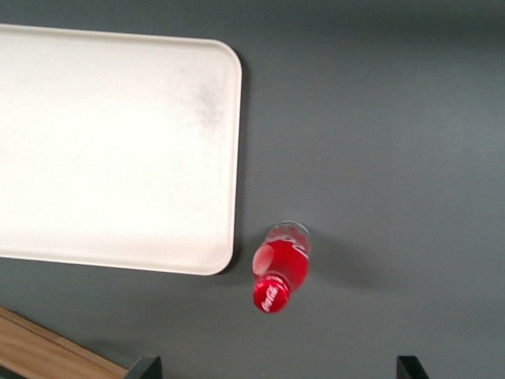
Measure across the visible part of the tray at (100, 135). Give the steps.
True span: about 26.5 cm
Edges: (87, 263), (105, 34)
Span in the image = sqrt((105 - 87)^2 + (263 - 34)^2) = 230 px
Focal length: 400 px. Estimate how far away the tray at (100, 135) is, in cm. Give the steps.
Distance = focal length * true span / span in the image = 400 * 26.5 / 230 = 46.1 cm
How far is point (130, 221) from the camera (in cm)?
47.2
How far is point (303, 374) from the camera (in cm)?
50.3
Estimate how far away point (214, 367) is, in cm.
50.3
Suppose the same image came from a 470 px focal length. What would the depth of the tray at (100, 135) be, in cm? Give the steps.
Distance = focal length * true span / span in the image = 470 * 26.5 / 230 = 54.2 cm
